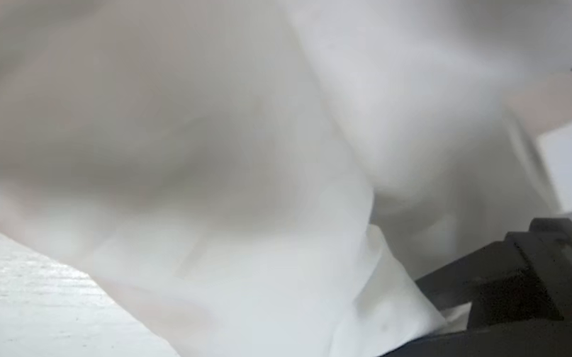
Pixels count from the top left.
Given the spot at pixel column 432, row 114 and the spot at pixel column 523, row 355, return the one farther from the camera.
=> That would be the spot at pixel column 432, row 114.
Does the spot at pixel column 345, row 25 fall at a range of less than 300 mm from the camera? Yes or no?
=> Yes.
Report the depth value at the spot at pixel column 451, row 197. Use mm. Roughly is fine.
=> 237 mm or so.
From where this photo was taken, how far away is the spot at pixel column 328, row 19 (mm)? Roughly is fine.
=> It's about 178 mm away.
What's the camera's distance to the spot at pixel column 422, row 324 (mm)? Roughly is fine.
=> About 199 mm.
the depth at the spot at pixel column 318, row 18 (mm)? Roughly is fine.
=> Estimated at 176 mm.
